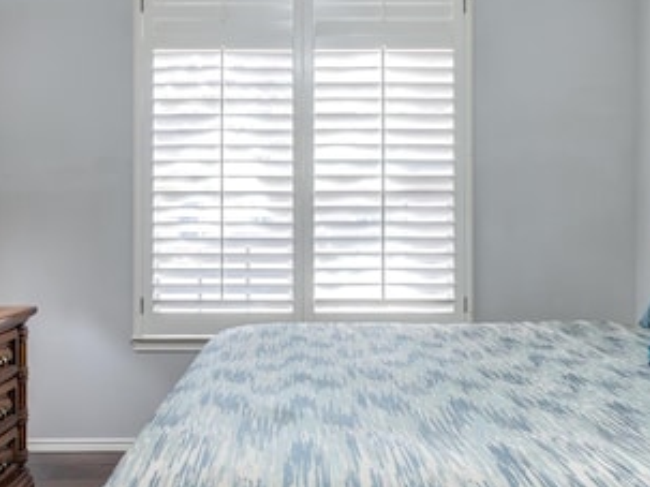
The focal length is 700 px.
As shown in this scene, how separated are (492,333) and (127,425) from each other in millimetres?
1868

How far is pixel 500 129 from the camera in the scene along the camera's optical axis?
11.1 feet

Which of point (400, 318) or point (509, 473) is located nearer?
point (509, 473)

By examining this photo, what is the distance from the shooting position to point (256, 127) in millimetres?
3287

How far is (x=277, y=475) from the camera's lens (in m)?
1.14

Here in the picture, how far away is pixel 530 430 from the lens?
54.9 inches

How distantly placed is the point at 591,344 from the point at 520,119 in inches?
56.2

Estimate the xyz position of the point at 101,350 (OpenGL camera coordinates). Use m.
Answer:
(-1.07, -0.51, -3.37)

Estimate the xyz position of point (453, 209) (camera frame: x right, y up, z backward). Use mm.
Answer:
(612, 169, -3369)

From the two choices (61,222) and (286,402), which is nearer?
(286,402)

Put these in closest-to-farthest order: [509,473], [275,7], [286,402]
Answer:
[509,473] → [286,402] → [275,7]

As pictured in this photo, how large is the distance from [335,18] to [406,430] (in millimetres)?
2372

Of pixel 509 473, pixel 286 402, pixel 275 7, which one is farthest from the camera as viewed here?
pixel 275 7

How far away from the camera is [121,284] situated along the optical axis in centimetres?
335

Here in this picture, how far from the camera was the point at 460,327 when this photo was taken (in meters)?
2.58

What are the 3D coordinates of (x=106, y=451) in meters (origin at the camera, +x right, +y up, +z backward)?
(-1.04, -0.98, -3.36)

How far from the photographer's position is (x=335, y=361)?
2.01 m

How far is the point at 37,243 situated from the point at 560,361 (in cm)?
244

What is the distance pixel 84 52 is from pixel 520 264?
233 cm

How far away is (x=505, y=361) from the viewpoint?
205cm

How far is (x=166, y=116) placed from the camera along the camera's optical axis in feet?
10.8

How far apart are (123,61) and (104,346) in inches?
53.9
